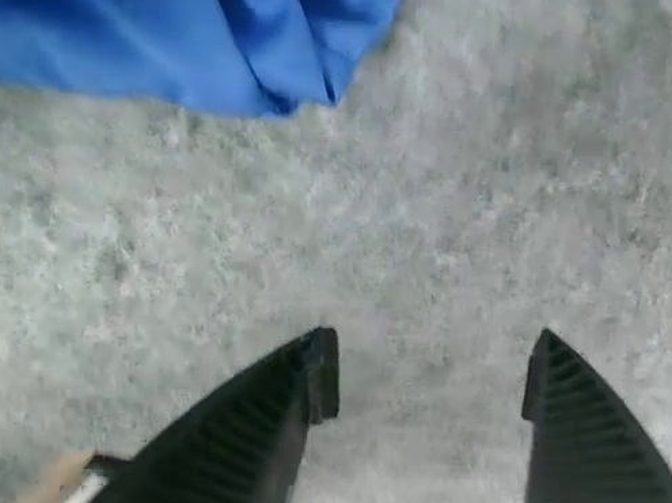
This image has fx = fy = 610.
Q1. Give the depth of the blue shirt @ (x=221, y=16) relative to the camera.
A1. 14.2 cm.

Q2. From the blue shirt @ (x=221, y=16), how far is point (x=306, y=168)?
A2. 5.6 cm.

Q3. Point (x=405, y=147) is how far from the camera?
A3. 18.3 cm.

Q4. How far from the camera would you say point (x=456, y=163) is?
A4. 18.5 cm.

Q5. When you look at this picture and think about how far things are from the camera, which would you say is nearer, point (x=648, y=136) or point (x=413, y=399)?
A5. Point (x=648, y=136).

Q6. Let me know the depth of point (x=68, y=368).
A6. 21.3 cm.

